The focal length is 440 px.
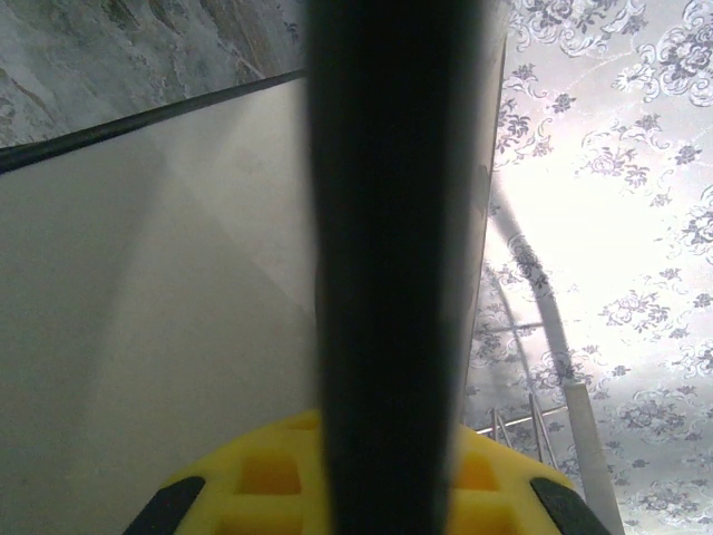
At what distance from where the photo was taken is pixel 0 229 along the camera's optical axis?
0.10 metres

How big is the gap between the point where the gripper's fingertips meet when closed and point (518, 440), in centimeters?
40.2

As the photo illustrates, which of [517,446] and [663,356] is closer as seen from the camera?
[663,356]

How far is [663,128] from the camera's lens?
28.1 centimetres

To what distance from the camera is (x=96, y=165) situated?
125 mm

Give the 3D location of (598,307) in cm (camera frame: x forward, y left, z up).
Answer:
(34.9, -19.1, -3.1)

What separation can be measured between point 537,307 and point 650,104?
166mm

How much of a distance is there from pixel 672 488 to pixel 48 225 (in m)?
0.54

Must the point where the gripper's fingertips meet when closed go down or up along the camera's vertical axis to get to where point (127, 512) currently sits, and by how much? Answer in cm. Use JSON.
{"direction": "down", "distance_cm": 2.8}

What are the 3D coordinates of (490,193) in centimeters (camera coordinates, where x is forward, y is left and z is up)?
(32.7, -9.6, 5.6)

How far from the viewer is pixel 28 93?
0.11 metres

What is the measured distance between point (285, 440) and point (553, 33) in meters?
0.29

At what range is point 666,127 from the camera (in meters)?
0.28

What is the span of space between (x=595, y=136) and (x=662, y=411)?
0.843 ft

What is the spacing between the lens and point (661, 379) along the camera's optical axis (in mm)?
367

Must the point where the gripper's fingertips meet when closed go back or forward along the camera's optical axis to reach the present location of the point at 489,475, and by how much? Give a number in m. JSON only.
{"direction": "back", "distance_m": 0.030}

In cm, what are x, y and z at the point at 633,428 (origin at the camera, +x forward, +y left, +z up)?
(39.7, -24.9, -14.7)

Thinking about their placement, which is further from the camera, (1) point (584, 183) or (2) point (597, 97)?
(1) point (584, 183)

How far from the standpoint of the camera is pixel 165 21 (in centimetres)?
16.9

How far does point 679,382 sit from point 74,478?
0.43 metres

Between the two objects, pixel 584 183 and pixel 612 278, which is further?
pixel 612 278

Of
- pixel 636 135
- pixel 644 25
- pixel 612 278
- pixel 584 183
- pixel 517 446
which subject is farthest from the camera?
pixel 517 446

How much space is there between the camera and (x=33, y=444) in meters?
0.10

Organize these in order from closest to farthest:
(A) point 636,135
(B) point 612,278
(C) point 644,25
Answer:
(C) point 644,25 < (A) point 636,135 < (B) point 612,278

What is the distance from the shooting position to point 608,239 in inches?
12.68

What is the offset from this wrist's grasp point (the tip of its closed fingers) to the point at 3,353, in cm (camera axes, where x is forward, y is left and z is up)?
(0.2, 8.0, 1.6)

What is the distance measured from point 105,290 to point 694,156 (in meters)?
0.34
